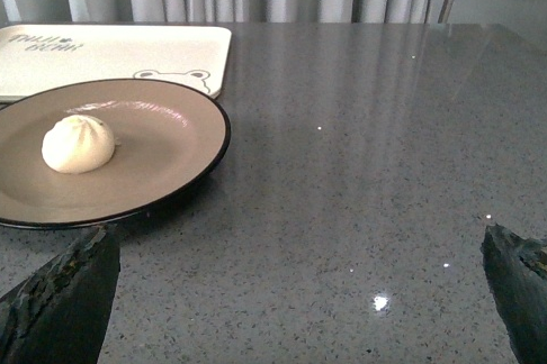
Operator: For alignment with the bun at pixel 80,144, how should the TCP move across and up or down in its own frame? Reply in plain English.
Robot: The alignment correction needed for the bun at pixel 80,144 in the gripper's own frame is 14.9 cm to the left and 11.5 cm down.
